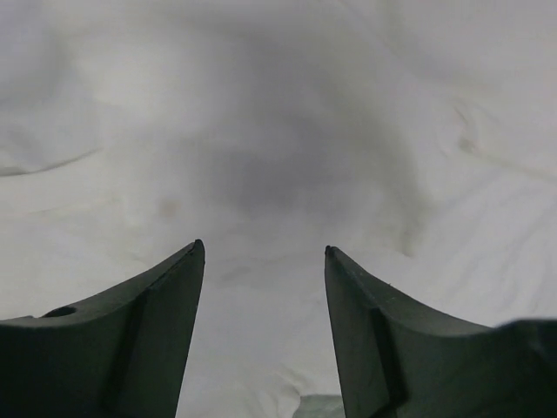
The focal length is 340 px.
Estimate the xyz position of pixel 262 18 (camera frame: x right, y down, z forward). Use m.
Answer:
(-0.007, -0.090, 0.158)

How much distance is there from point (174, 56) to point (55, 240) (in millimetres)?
128

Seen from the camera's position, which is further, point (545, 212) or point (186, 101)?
point (545, 212)

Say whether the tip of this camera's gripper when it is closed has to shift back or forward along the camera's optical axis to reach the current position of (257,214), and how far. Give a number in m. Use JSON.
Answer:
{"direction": "forward", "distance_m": 0.062}

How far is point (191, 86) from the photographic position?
16.8 centimetres

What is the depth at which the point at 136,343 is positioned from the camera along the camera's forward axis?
0.261ft

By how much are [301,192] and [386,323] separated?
144 mm

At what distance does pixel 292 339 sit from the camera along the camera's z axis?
27.6 centimetres

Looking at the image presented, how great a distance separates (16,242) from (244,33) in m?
0.174

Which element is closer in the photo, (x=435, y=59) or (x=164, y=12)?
(x=164, y=12)

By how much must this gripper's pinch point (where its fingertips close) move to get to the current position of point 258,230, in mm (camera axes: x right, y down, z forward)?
(-6, -6, 68)

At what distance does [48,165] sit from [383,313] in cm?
18.2

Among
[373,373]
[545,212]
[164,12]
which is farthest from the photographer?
[545,212]

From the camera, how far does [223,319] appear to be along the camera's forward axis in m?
0.253

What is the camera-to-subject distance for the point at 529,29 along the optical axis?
0.178 meters

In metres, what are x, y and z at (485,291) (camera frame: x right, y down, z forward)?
(0.174, 0.067, 0.282)

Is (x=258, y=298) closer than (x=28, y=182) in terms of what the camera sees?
No

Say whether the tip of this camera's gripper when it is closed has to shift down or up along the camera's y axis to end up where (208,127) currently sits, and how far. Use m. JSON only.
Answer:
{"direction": "up", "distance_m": 0.062}

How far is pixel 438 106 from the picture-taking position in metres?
0.192

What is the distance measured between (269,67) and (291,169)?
5.7 cm

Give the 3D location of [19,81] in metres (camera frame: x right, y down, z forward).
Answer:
(-0.117, -0.059, 0.153)

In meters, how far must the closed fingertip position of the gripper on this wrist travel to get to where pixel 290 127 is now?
0.074

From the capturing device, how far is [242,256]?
22.6 centimetres

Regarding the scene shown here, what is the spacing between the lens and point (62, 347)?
53mm

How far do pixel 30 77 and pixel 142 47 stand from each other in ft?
0.172

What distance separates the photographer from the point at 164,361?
9.9 cm

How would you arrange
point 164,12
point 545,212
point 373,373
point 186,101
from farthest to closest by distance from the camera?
point 545,212
point 186,101
point 164,12
point 373,373
